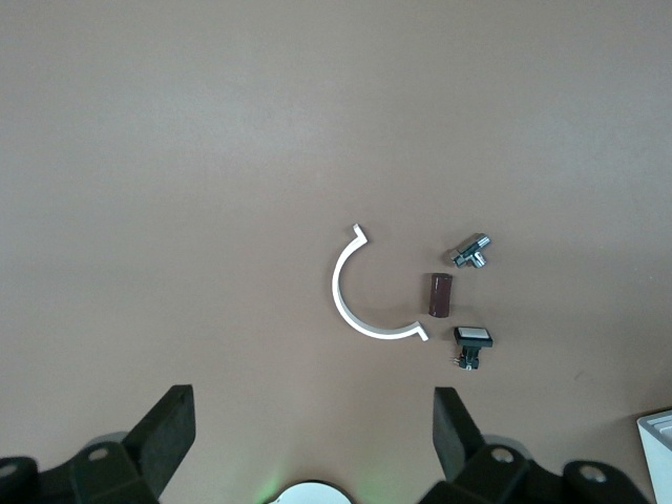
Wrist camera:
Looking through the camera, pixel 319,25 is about 54.8 centimetres away.
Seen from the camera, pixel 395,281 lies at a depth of 60.9 centimetres.
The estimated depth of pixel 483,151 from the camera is 56.6 centimetres.
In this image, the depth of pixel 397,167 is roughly 57.8 centimetres.
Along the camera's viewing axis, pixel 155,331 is 64.9 centimetres out.
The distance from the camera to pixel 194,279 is 62.8 centimetres.
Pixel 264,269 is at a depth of 61.8 centimetres.
